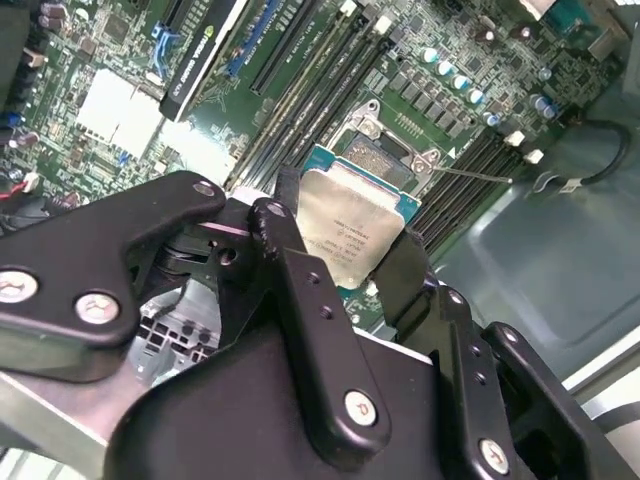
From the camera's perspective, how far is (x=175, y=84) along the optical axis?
188mm

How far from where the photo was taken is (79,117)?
9.91 inches

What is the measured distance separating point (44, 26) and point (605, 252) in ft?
1.10

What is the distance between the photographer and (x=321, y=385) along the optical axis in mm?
62

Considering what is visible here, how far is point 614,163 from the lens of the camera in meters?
0.23

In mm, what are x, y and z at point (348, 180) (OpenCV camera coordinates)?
(10, -20, 138)

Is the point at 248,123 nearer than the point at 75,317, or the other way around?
the point at 75,317

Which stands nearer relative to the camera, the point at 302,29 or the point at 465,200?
the point at 302,29

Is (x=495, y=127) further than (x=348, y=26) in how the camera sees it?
Yes

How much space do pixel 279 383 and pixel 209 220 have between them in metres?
0.05

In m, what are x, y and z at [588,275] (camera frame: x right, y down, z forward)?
(0.143, 0.020, 0.207)

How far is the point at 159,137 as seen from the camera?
0.27 m

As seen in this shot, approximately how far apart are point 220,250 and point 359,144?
18.9 cm

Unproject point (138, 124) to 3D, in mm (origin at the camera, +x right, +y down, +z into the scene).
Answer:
(-117, -74, 256)

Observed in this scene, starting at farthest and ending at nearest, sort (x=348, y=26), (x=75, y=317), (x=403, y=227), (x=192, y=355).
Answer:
(x=192, y=355) → (x=348, y=26) → (x=403, y=227) → (x=75, y=317)

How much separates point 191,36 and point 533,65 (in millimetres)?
217

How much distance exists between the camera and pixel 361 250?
0.15 metres

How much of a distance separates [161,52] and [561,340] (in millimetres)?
272

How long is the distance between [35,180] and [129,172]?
66mm

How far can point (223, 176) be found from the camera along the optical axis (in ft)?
0.93

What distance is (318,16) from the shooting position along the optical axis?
0.773 feet

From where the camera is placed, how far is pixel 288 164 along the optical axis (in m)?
0.28

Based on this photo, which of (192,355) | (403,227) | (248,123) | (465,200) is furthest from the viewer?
(192,355)
